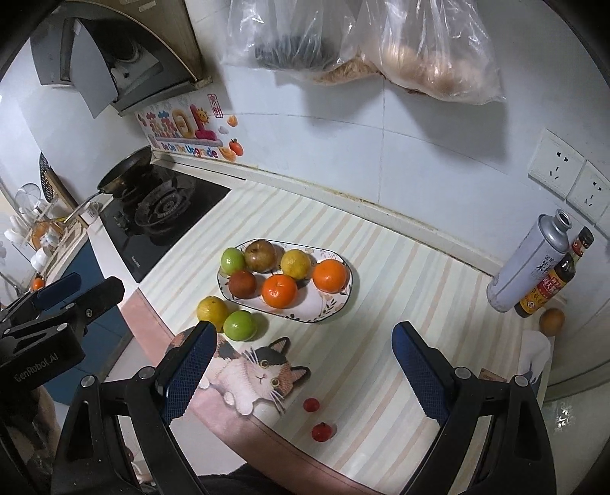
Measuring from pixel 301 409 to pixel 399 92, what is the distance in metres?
0.530

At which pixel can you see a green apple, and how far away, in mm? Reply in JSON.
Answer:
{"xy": [239, 324], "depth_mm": 384}

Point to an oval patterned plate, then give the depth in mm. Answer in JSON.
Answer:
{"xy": [324, 308], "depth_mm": 417}

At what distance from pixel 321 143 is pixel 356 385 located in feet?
1.541

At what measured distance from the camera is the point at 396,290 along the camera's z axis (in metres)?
0.427

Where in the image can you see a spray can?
(528,263)

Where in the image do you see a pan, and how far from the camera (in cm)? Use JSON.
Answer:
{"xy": [126, 175], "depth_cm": 69.9}

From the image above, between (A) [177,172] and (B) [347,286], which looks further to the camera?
(A) [177,172]

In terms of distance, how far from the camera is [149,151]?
30.62 inches

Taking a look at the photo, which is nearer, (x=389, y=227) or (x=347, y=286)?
(x=347, y=286)

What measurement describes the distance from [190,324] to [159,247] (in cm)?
28.6

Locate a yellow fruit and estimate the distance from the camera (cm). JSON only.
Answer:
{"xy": [211, 310], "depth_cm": 39.7}

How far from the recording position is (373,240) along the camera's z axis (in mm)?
502

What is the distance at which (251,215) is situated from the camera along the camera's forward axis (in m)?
0.607

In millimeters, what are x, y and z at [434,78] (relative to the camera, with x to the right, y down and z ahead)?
(135, -185, 159)

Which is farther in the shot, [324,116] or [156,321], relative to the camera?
[156,321]

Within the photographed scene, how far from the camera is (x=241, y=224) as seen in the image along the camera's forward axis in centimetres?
59.2

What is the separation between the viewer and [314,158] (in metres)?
0.503

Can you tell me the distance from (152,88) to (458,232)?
88.5 cm

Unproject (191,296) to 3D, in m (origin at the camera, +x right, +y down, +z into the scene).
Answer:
(-0.251, 0.085, 0.486)

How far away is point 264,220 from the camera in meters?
0.589

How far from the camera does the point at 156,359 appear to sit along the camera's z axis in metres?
0.403
